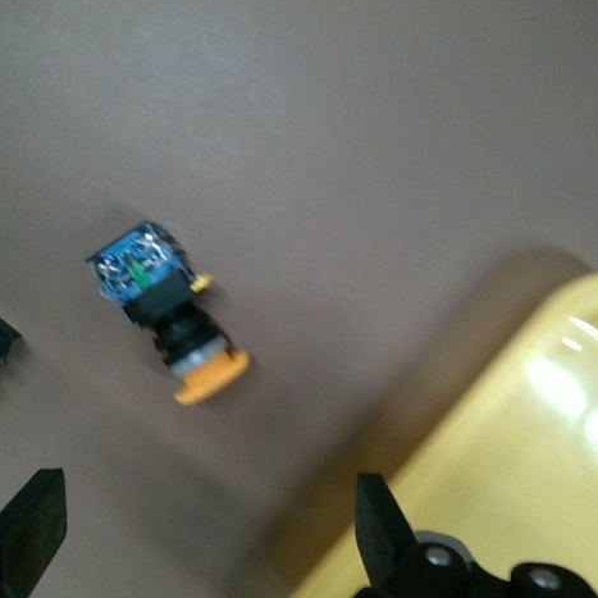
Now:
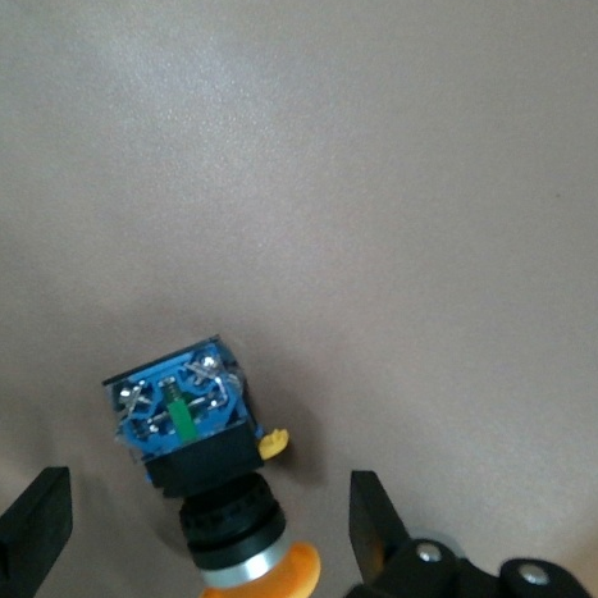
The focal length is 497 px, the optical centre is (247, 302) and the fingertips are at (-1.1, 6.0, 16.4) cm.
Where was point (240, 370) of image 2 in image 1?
[175, 243]
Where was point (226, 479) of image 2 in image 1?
[172, 307]
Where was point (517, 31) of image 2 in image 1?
out of view
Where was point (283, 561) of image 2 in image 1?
[220, 355]
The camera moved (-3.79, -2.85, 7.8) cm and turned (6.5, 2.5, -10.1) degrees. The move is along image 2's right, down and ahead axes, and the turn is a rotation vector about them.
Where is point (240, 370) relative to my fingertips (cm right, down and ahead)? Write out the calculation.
Same point in image 1: (175, 243)
Lens distortion: small
Without the rotation = (175, 243) rotated by (-6.5, -2.5, 10.1) degrees = (160, 286)
Parallax in y = 286 - 370 = -84 px
Pixels from centre = 286 - 302 = -16 px
Depth = (focal length * move down - pixels from centre * move ahead) / parallax = (497 * (-2.85) - (-16) * 7.8) / (-84) = (-1416.45 - (-124.8)) / (-84) = -1291.65 / (-84) = 15.4 cm
Right of the camera = (x - centre x) * depth / focal length = (240 - 247) * 15.4 / 497 = -0.2 cm
Down from the camera = (y - centre y) * depth / focal length = (370 - 302) * 15.4 / 497 = 2.1 cm
From the fingertips = (right, down, depth) - fingertips = (-0.2, 2.1, 15.4) - (-1.1, 6.0, 16.4) = (0.9, -3.9, -1.0) cm
Would the fingertips close on that exact spot? no
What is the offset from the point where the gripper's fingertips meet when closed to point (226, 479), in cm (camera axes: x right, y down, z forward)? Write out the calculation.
Same point in image 1: (172, 307)
Lens distortion: small
Without the rotation = (172, 307) rotated by (-6.5, -2.5, 10.1) degrees = (145, 348)
Parallax in y = 348 - 479 = -131 px
Pixels from centre = 348 - 302 = 46 px
Depth = (focal length * move down - pixels from centre * move ahead) / parallax = (497 * (-2.85) - 46 * 7.8) / (-131) = (-1416.45 - 358.8) / (-131) = -1775.25 / (-131) = 13.6 cm
Right of the camera = (x - centre x) * depth / focal length = (226 - 247) * 13.6 / 497 = -0.6 cm
Down from the camera = (y - centre y) * depth / focal length = (479 - 302) * 13.6 / 497 = 4.8 cm
From the fingertips = (right, down, depth) - fingertips = (-0.6, 4.8, 13.6) - (-1.1, 6.0, 16.4) = (0.5, -1.2, -2.8) cm
Would the fingertips close on that exact spot? maybe
